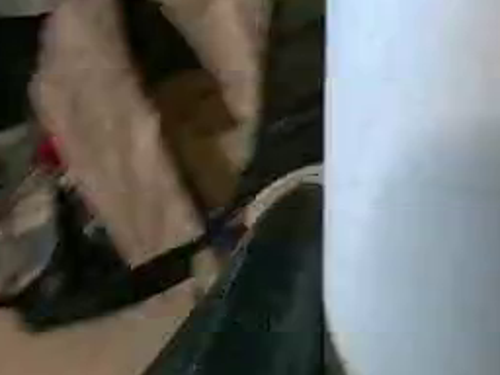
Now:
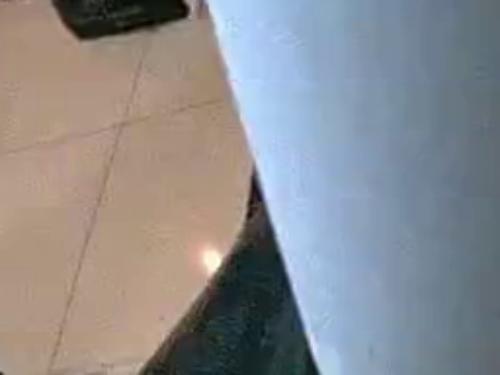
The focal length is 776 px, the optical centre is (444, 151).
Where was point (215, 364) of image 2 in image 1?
on the gripper
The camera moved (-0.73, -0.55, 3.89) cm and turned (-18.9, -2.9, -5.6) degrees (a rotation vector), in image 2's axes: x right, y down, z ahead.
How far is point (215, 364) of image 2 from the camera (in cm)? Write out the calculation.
In image 1: it moves with the camera, so can't triangulate
Depth ~ 6.9 cm
